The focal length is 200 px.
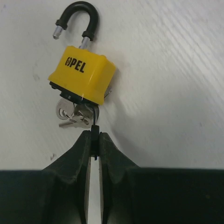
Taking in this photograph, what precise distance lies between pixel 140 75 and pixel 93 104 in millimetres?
46

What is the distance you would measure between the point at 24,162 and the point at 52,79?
0.378ft

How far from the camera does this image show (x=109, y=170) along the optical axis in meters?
0.08

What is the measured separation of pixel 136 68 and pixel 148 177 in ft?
0.47

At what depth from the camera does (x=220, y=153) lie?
154 mm

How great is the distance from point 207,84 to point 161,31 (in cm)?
5.3

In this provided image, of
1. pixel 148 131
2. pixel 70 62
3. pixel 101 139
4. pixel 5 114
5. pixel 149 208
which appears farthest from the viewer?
pixel 5 114

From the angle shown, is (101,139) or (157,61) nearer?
(101,139)

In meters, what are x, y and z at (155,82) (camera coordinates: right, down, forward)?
(0.035, -0.023, 0.165)

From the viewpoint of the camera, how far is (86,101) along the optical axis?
0.15m

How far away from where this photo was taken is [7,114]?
221 millimetres

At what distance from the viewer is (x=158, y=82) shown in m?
0.16

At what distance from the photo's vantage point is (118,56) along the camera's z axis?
17.3cm

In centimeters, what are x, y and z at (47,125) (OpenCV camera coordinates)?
(-6.6, 1.4, 20.4)

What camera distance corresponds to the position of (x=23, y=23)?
0.20 metres

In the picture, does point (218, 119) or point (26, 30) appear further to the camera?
point (26, 30)

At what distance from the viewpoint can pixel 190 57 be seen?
155 millimetres
